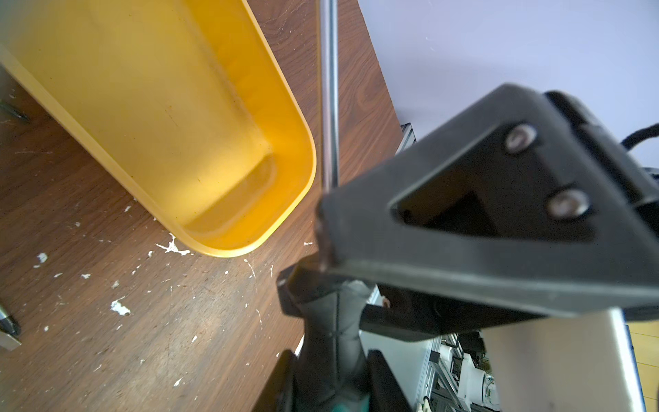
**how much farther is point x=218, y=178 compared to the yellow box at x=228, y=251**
approximately 54 millimetres

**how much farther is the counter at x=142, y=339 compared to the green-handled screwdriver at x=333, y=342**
approximately 126 millimetres

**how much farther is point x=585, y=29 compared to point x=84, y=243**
approximately 208 millimetres

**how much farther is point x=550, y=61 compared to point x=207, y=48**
approximately 191 millimetres

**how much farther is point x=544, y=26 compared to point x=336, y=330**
approximately 327 millimetres

